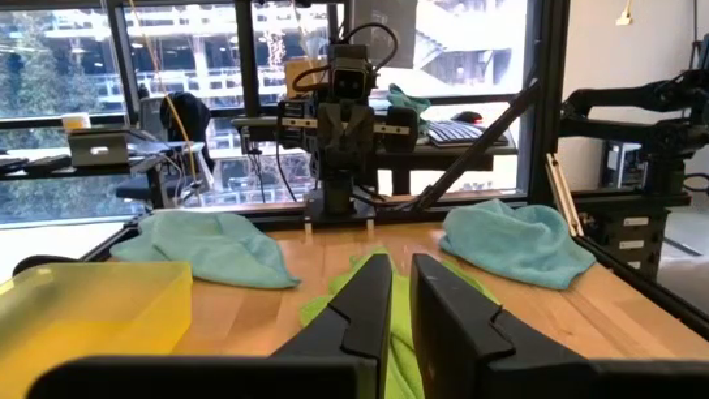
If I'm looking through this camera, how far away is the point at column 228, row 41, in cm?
Along the camera's viewing axis, the point at column 228, row 41 is 317.7 cm out.

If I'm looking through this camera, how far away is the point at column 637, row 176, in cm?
Along the camera's viewing axis, the point at column 637, row 176 is 84.5 cm out.

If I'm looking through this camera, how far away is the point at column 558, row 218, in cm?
Along the camera's viewing axis, the point at column 558, row 218 is 56.7 cm out.

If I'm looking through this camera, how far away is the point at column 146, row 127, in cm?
Along the camera's viewing axis, the point at column 146, row 127 is 321.5 cm out.

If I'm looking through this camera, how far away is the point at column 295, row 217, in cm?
Along the camera's viewing axis, the point at column 295, row 217 is 75.7 cm out.

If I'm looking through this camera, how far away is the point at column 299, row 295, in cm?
Along the camera's viewing axis, the point at column 299, row 295 is 51.6 cm out.

